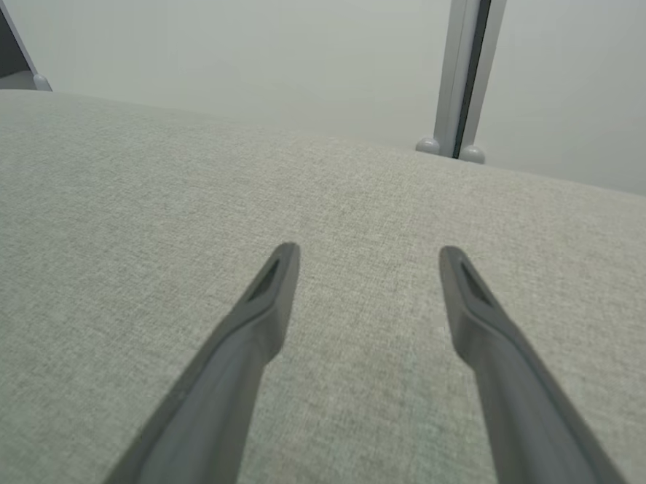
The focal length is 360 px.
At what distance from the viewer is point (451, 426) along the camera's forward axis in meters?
0.113

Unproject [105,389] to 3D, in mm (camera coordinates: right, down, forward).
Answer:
(-76, 52, 135)

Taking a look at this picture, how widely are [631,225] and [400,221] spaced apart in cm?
14.4

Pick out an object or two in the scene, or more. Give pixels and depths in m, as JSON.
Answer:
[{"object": "upright post", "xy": [466, 65], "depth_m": 0.461}]

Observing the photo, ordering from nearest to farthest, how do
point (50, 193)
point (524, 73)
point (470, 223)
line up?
point (470, 223) < point (50, 193) < point (524, 73)

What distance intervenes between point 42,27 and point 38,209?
856 millimetres

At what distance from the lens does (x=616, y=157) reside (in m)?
0.426

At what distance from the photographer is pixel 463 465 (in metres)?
0.104

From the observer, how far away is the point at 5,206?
231mm

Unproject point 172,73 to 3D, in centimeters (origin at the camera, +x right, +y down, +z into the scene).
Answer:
(-28.6, -32.6, 71.5)

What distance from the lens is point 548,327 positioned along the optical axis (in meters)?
0.137

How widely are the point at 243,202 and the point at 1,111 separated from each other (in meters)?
0.339

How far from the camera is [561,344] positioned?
130 mm

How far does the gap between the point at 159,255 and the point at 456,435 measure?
0.154 m

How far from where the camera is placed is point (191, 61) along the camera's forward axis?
2.223ft

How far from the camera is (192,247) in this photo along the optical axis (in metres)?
0.190

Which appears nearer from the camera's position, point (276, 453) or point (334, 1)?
point (276, 453)

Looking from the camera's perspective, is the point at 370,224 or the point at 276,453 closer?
the point at 276,453
